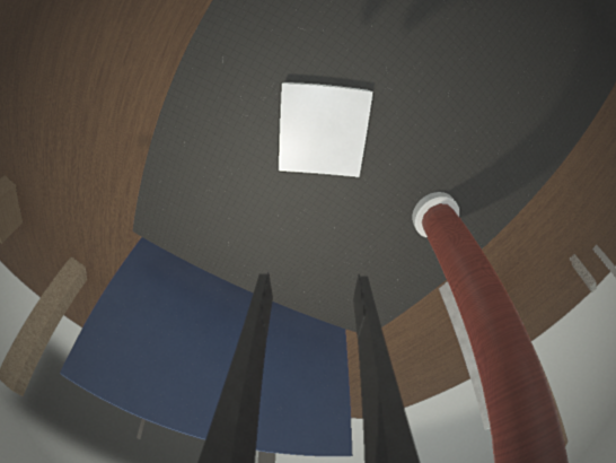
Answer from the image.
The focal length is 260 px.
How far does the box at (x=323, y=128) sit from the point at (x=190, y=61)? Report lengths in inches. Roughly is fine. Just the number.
9
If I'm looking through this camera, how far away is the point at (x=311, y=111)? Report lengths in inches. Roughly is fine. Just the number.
12
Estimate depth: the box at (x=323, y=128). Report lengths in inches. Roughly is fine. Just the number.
13
